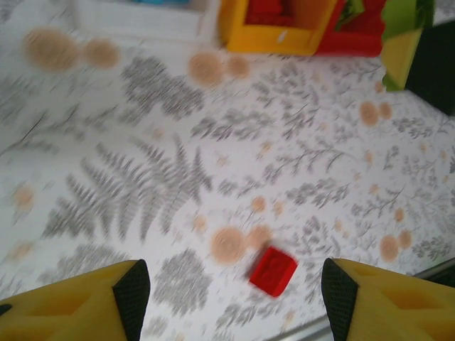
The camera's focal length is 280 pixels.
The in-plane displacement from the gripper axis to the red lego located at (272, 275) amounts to 0.04 m to the right and 0.15 m down.
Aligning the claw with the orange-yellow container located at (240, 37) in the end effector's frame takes 0.01 m to the right and 0.07 m up.
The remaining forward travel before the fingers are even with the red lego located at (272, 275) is 0.15 m.
